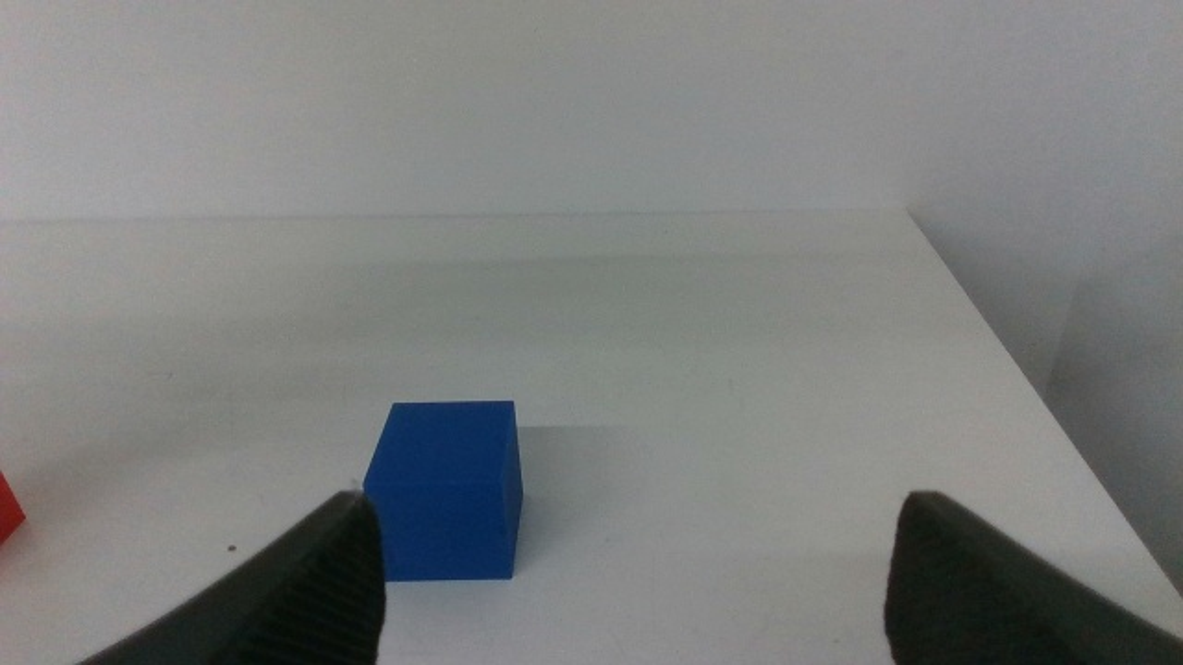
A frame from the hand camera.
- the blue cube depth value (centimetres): 29
